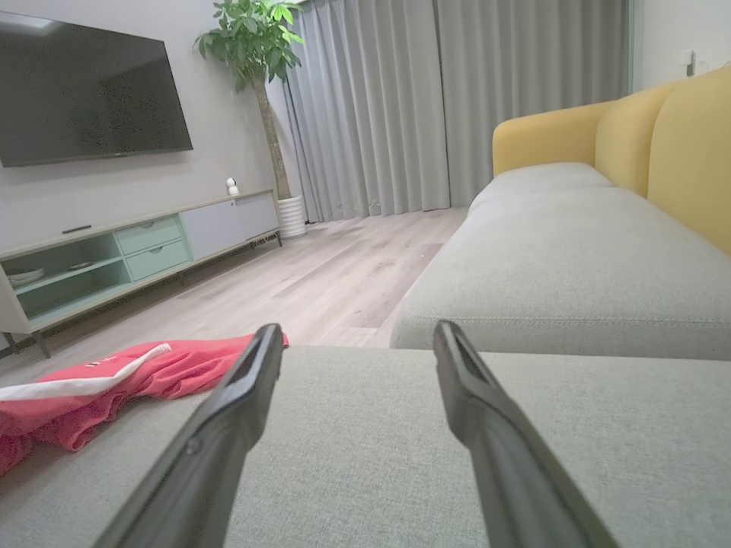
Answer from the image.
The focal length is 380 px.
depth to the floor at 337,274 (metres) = 2.16
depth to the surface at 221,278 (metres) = 2.55
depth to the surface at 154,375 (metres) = 0.41
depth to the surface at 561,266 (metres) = 0.65
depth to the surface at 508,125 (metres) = 2.68
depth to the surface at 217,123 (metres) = 3.17
